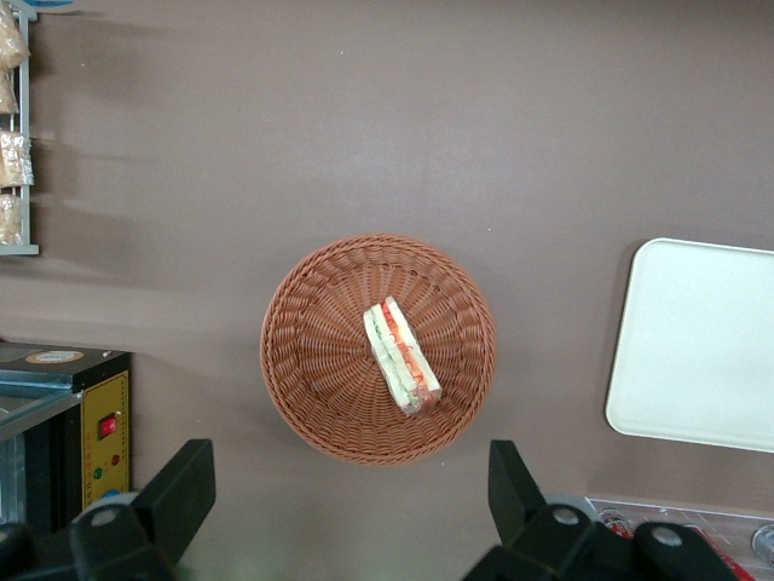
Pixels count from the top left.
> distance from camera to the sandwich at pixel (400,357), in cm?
53.3 centimeters.
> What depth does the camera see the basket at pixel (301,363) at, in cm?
62.9 centimeters.
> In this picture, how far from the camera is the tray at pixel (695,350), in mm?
617 millimeters.
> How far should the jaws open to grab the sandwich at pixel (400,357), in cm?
5.1 centimeters.
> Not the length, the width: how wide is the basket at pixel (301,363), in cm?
29.0 centimeters.
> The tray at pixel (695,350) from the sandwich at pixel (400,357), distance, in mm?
402 millimeters.
